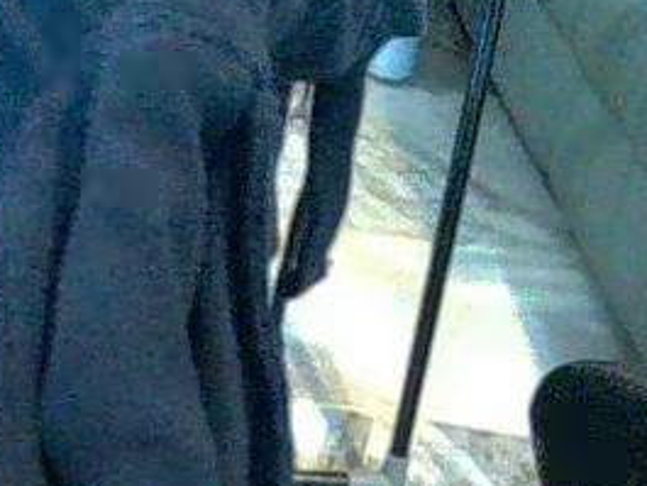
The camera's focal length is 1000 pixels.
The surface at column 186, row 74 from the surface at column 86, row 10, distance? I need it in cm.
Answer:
2.9 cm.
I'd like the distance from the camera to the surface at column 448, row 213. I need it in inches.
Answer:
33.3 in.
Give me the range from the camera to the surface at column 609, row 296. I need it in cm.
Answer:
116.9 cm.
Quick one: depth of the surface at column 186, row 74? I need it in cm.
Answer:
13.5 cm.
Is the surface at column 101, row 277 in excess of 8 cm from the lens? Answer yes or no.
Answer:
Yes.
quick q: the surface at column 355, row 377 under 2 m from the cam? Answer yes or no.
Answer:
Yes.
